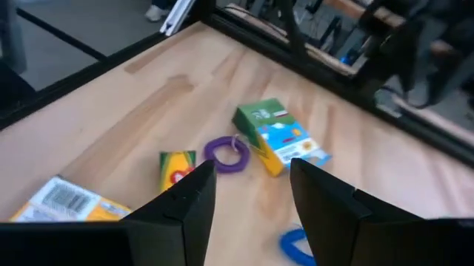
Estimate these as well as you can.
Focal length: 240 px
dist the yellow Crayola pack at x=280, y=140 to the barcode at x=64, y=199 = 9 inches
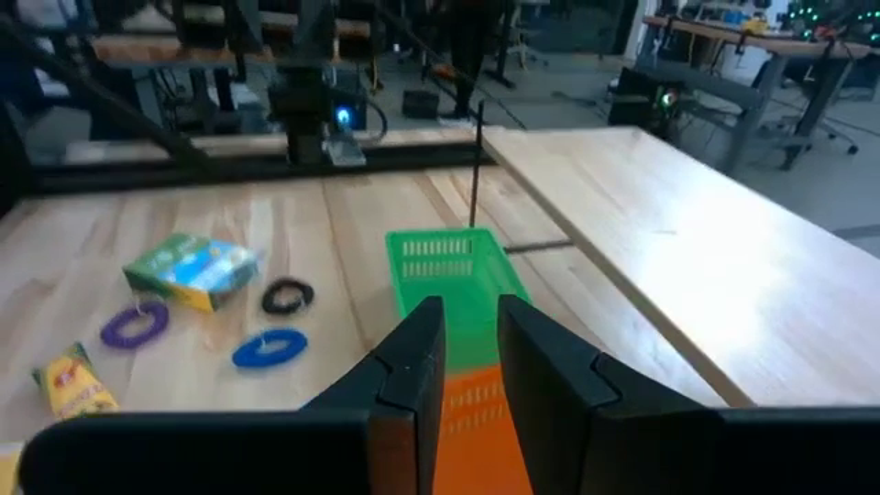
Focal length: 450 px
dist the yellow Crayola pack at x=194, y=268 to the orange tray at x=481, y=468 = 13 inches
